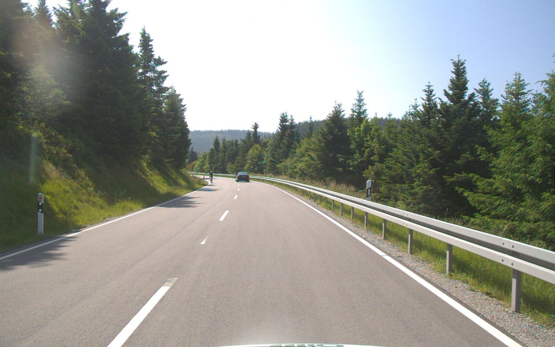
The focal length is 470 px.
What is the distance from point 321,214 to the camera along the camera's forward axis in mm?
17267

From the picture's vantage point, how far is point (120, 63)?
30.4 m

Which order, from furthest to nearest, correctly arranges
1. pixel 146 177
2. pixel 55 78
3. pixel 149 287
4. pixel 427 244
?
pixel 146 177 → pixel 55 78 → pixel 427 244 → pixel 149 287

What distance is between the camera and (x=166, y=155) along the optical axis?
57.7 meters

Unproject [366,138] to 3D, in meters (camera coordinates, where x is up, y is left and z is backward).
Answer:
(3.17, -8.71, -48.05)

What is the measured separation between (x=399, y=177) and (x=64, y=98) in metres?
25.2

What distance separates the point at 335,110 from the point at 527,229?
39.3 m

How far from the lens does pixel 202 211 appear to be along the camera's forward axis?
1840 cm

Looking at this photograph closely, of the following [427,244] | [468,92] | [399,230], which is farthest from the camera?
[468,92]

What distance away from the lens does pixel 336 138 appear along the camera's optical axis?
50946mm

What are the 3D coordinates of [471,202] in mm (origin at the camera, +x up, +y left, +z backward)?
(-1688, -10537, -25979)

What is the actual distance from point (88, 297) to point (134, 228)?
7671mm

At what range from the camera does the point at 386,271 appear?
7.25 metres

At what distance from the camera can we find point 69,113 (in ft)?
94.4

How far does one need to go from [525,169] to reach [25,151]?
64.3ft

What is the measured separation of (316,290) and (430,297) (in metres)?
1.43

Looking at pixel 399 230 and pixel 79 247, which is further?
pixel 399 230

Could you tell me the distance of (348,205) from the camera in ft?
57.5

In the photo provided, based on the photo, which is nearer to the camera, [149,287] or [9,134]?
[149,287]

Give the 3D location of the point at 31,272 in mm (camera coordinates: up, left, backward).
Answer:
(-1539, 3962, -7374)

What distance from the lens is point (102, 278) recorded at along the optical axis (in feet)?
22.6

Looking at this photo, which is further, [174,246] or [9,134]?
[9,134]

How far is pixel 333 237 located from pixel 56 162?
16.1 meters
